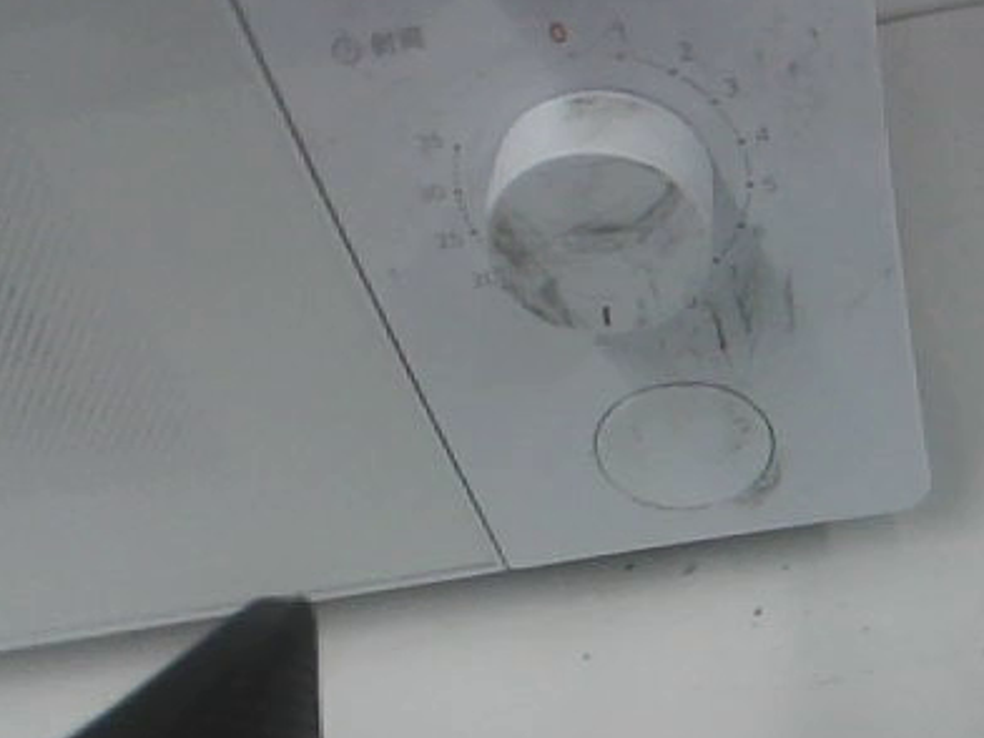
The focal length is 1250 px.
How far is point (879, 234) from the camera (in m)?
0.214
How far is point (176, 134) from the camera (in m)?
0.202
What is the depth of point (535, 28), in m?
0.189
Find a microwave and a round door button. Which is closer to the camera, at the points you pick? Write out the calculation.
Microwave: pixel (380, 189), depth: about 20.8 cm
Round door button: pixel (676, 445), depth: about 24.6 cm
Depths: 20.8 < 24.6
Answer: microwave
